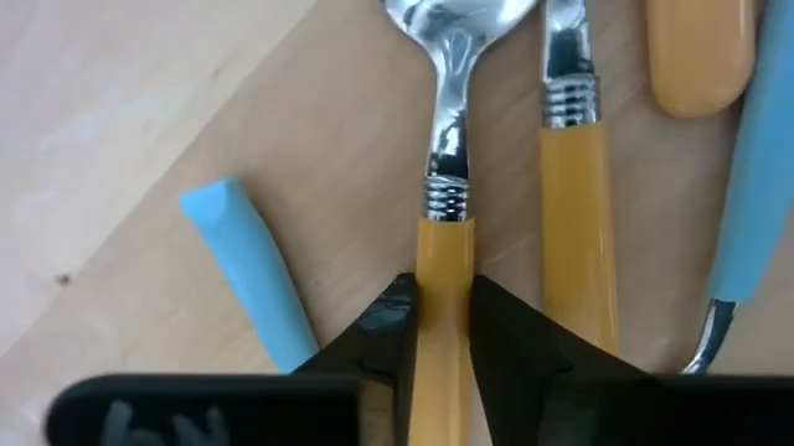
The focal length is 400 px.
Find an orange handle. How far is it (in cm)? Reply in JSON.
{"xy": [575, 171], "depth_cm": 8.4}
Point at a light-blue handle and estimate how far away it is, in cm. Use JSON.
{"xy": [218, 209], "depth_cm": 9.3}
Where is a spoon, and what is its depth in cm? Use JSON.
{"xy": [453, 26], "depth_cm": 8.3}
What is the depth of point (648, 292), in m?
0.094
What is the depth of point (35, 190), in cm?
10.6
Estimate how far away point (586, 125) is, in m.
0.082
